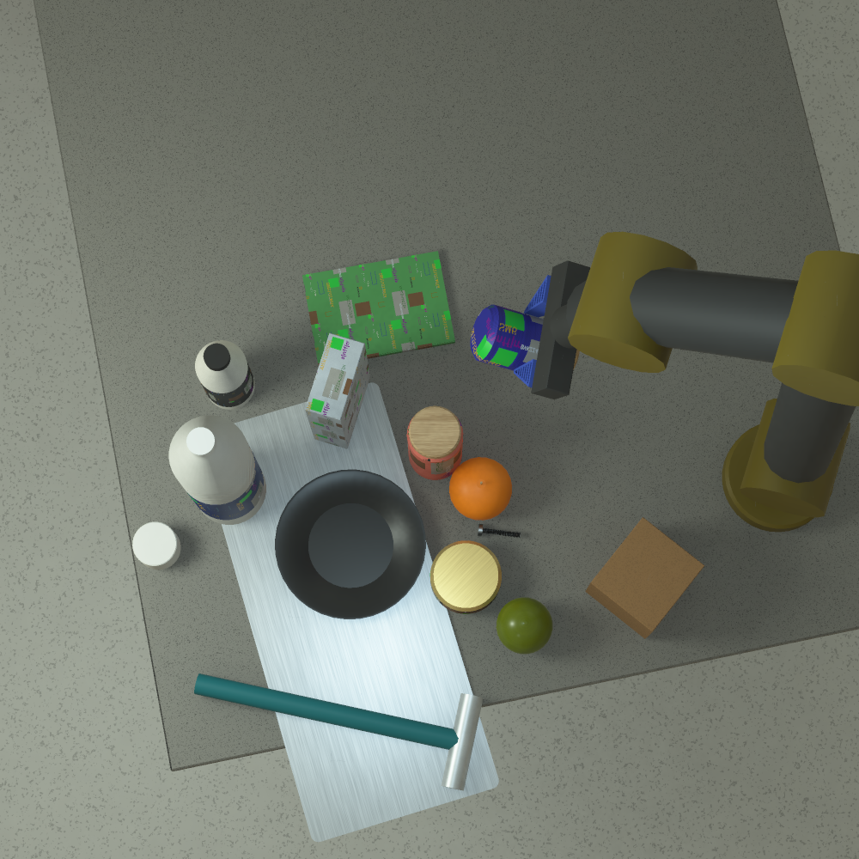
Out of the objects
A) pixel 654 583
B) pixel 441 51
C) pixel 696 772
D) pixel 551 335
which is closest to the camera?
pixel 551 335

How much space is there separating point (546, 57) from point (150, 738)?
4.521ft

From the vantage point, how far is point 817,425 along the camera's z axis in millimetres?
2003

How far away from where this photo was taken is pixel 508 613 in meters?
2.384

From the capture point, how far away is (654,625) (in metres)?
2.349

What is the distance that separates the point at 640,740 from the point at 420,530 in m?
1.037

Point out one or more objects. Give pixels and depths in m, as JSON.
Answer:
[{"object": "book", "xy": [381, 305], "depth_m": 2.506}, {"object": "jar", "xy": [435, 442], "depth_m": 2.331}]

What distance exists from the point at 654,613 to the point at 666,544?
8.2 cm

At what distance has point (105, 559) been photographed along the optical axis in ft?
11.145

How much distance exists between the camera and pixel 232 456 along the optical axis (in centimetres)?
221.4

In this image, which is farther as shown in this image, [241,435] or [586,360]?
[586,360]

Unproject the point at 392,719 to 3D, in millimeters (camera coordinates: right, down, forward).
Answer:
(-43, 340, 2393)

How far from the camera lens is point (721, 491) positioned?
246.9 centimetres

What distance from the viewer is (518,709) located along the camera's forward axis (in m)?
3.346

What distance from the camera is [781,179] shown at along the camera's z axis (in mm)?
2544

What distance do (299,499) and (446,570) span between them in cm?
19.8

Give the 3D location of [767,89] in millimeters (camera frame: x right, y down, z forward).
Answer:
(425, -428, 2567)

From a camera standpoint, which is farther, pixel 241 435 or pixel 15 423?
pixel 15 423
